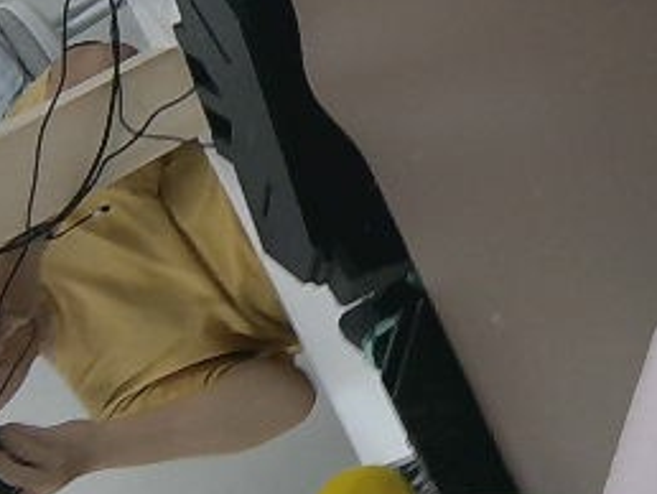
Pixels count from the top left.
Prompt: Please report the distance between the lens and the surface at 123,268. (in m) Answer in a sentence.
Response: The surface at 123,268 is at a depth of 1.62 m.

Prompt: Figure out whether the surface at 92,278 or the surface at 390,232 is nearer the camera. Answer in a sentence.
Response: Of the surface at 390,232 and the surface at 92,278, the one in front from the camera's view is the surface at 390,232.

Prompt: Okay, the surface at 72,128 versus the surface at 648,235: which one's closer to the camera? Answer in a sentence.
Response: Between the surface at 72,128 and the surface at 648,235, the one closer to the camera is the surface at 648,235.

Prompt: Please determine whether the surface at 207,332 is closer to the camera than the surface at 390,146. Yes or no?
Response: No.

Prompt: How far is the surface at 92,278 to the surface at 648,235, in m? Answer in a sentence.
Response: Between the surface at 92,278 and the surface at 648,235, the distance is 1.22 m.

